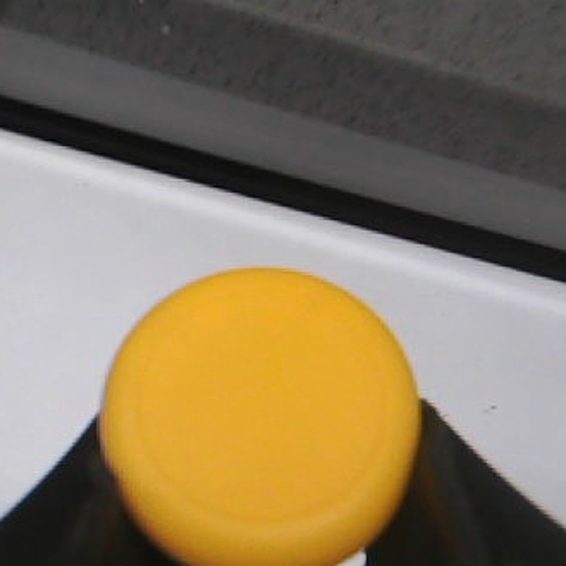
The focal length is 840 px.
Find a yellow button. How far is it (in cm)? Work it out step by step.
Position in the image: (260, 410)
Endpoints: (192, 284), (333, 565)
Span in pixels = √((333 - 192)² + (565 - 284)²) = 314 px
Real span ≈ 3.9 cm
Depth = focal length · real span / span in pixels = 840 · 3.9 / 314 = 10.4 cm
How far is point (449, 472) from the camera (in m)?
0.097
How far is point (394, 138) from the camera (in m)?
0.312
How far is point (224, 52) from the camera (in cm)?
29.5
